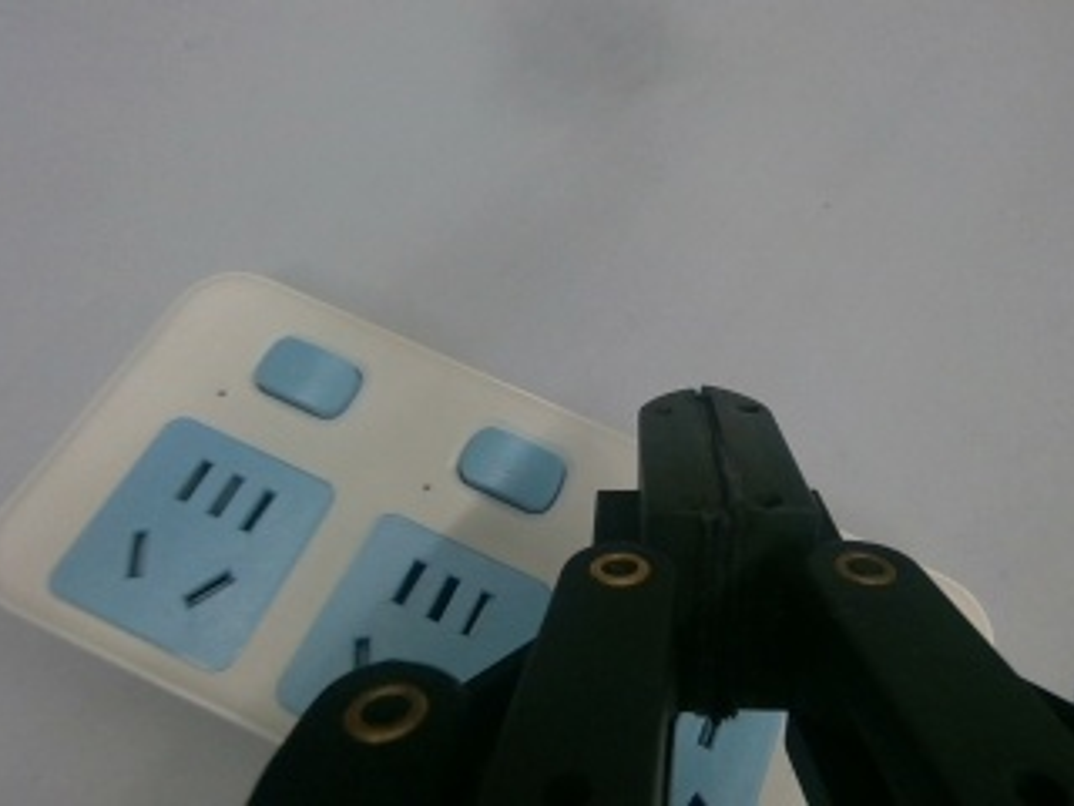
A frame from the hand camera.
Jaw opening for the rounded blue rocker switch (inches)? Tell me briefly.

Probably around 0.5 inches.

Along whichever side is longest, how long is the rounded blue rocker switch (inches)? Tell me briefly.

It comes to about 0.8 inches.

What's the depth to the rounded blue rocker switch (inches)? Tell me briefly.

Roughly 5.4 inches from the viewpoint.

